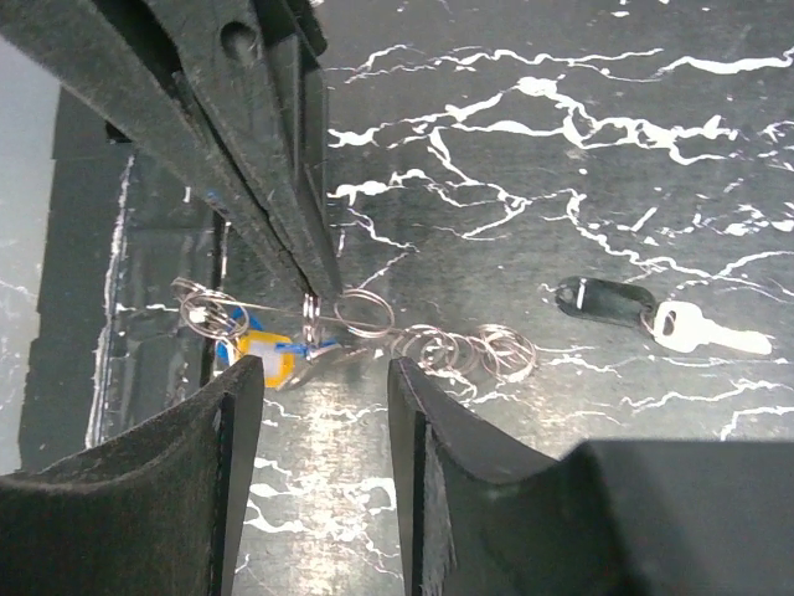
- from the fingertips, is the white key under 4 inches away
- No.
